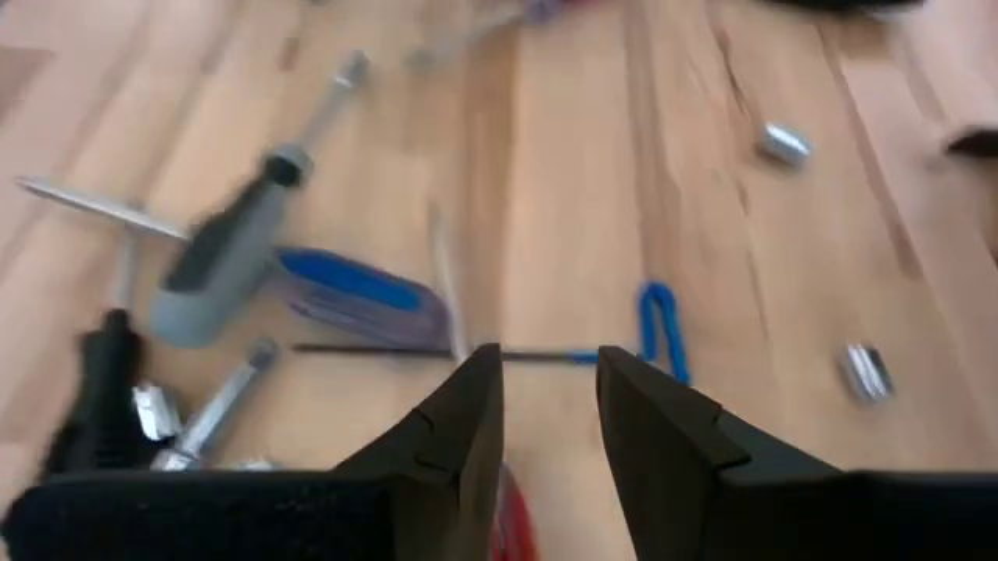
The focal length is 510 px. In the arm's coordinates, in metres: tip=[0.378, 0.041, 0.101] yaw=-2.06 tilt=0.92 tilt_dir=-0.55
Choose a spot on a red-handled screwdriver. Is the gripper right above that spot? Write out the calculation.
Red-handled screwdriver: pixel (507, 522)
Where the gripper would land: (511, 474)
Error right in the picture ≈ -0.002 m
Error up in the picture ≈ -0.018 m
Picture right, in the arm's axes = (cos(yaw), sin(yaw)) = (cos(-2.06), sin(-2.06)) = (-0.470, -0.883)
Picture up, in the arm's axes = (-sin(yaw), cos(yaw)) = (0.883, -0.470)
Move = error right × picture right + error up × picture up = -0.002 × (-0.470, -0.883) + (-0.018) × (0.883, -0.470) = (-0.015, 0.010) m
Target = tip + move = (0.378, 0.041) + (-0.015, 0.010) = (0.363, 0.051) m
Length of the move = √((-0.015)² + 0.010²) = 0.018 m
Lined up (within 0.02 m)? 0.018 < 0.02, so yes
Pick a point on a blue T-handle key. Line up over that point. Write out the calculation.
Blue T-handle key: pixel (669, 321)
Where the gripper would land: (511, 474)
Error right in the picture ≈ 0.073 m
Error up in the picture ≈ 0.068 m
Picture right, in the arm's axes = (cos(yaw), sin(yaw)) = (cos(-2.06), sin(-2.06)) = (-0.470, -0.883)
Picture up, in the arm's axes = (-sin(yaw), cos(yaw)) = (0.883, -0.470)
Move = error right × picture right + error up × picture up = 0.073 × (-0.470, -0.883) + 0.068 × (0.883, -0.470) = (0.026, -0.096) m
Target = tip + move = (0.378, 0.041) + (0.026, -0.096) = (0.404, -0.055) m
Length of the move = √(0.026² + (-0.096)²) = 0.099 m
Lined up to begin with (within 0.02 m)? 0.099 ≥ 0.02, so no
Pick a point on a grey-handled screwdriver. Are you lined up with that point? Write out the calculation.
Grey-handled screwdriver: pixel (234, 257)
Where the gripper would land: (511, 474)
Error right in the picture ≈ -0.104 m
Error up in the picture ≈ 0.061 m
Picture right, in the arm's axes = (cos(yaw), sin(yaw)) = (cos(-2.06), sin(-2.06)) = (-0.470, -0.883)
Picture up, in the arm's axes = (-sin(yaw), cos(yaw)) = (0.883, -0.470)
Move = error right × picture right + error up × picture up = -0.104 × (-0.470, -0.883) + 0.061 × (0.883, -0.470) = (0.103, 0.063) m
Target = tip + move = (0.378, 0.041) + (0.103, 0.063) = (0.481, 0.104) m
Length of the move = √(0.103² + 0.063²) = 0.121 m
Lined up (within 0.02 m)? 0.121 ≥ 0.02, so no
